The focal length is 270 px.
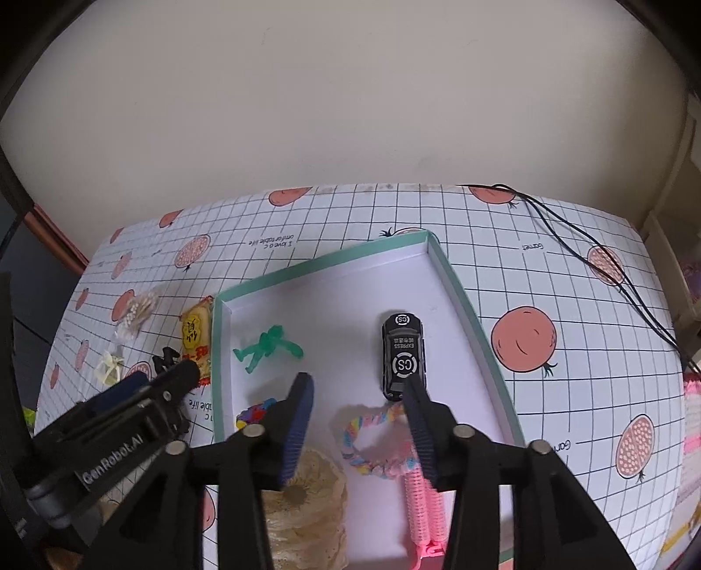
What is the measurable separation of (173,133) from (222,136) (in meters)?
0.122

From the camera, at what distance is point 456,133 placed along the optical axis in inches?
11.52

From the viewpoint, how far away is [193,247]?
1.196 ft

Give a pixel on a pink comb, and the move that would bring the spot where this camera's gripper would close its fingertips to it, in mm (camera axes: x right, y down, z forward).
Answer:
(419, 504), offset (42, 93, 12)

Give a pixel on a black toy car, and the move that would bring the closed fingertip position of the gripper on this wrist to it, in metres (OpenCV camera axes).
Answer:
(402,359), offset (0.033, 0.000, 0.059)

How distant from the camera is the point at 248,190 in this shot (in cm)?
43.3

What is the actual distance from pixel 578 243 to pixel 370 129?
314 millimetres

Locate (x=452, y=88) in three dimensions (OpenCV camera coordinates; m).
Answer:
(0.123, -0.276, 0.237)

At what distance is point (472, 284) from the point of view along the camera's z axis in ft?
0.800

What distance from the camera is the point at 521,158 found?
11.49 inches

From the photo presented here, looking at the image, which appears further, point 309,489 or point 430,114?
point 430,114

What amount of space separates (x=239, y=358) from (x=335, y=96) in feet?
1.126

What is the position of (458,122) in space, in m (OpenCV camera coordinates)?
(0.139, -0.250, 0.277)

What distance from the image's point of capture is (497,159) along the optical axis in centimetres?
30.7

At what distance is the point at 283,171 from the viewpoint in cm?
39.2

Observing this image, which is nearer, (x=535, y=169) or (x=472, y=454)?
(x=472, y=454)

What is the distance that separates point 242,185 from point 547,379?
52.8 centimetres

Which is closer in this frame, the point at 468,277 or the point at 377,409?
the point at 377,409

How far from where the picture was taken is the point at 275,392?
0.733 ft
